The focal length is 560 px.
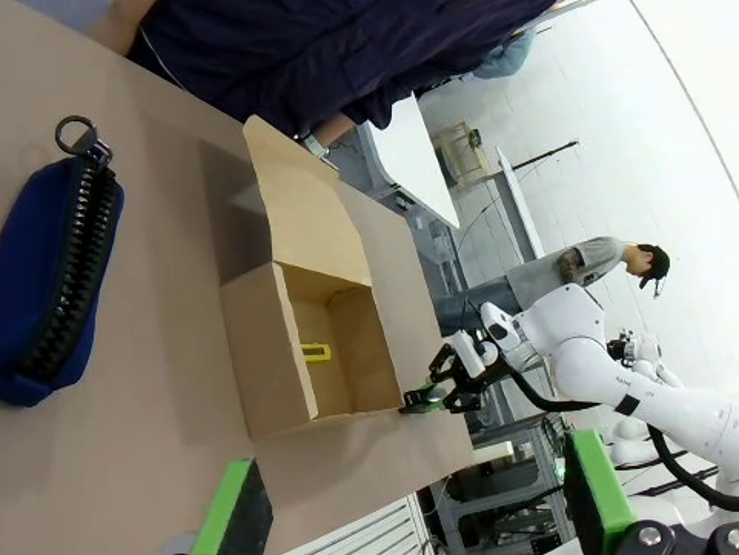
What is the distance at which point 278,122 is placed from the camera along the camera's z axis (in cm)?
87.3

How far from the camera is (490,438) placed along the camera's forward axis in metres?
2.77

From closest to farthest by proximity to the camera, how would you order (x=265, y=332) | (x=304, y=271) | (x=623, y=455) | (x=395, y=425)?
(x=265, y=332)
(x=304, y=271)
(x=395, y=425)
(x=623, y=455)

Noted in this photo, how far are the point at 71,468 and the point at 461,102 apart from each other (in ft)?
14.98

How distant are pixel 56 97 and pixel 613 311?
3.87m

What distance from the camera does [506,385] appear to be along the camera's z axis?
3.50 m

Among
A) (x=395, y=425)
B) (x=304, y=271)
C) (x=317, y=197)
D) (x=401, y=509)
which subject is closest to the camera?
(x=304, y=271)

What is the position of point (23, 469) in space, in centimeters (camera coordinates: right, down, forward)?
(-26.5, 14.2, 34.9)

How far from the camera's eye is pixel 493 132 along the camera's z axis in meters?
4.35

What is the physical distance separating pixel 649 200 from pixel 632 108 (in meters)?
0.76

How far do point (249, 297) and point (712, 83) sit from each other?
169.29 inches

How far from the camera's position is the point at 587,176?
395.4 cm

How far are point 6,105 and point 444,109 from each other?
4.45 metres

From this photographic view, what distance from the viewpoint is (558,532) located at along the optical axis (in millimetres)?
2321

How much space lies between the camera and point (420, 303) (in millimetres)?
1226

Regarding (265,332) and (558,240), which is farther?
(558,240)

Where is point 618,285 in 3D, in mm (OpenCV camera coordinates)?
(1789, 47, 3741)

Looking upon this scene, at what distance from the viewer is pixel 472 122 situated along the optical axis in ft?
14.59

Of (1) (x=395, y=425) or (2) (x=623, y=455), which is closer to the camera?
(1) (x=395, y=425)

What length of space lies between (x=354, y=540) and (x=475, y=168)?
3240mm

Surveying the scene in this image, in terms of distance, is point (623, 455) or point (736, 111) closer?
point (623, 455)

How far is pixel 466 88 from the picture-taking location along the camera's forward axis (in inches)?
178.10

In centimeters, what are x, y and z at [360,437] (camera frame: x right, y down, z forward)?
(-1.5, 23.5, 80.0)
